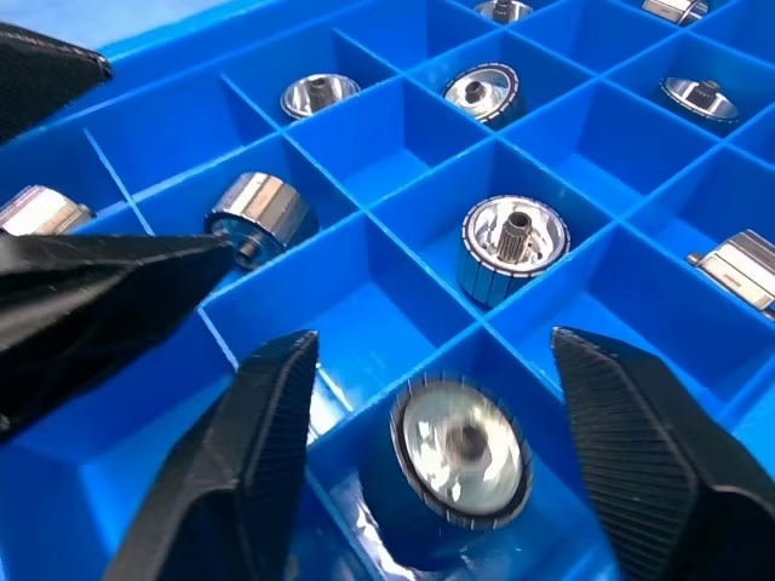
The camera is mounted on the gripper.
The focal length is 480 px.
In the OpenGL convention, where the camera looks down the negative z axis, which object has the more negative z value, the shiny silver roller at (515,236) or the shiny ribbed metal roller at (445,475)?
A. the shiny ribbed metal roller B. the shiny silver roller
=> B. the shiny silver roller
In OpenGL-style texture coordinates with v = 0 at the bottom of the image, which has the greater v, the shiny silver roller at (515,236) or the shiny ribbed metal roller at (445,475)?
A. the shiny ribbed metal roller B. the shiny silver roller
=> B. the shiny silver roller
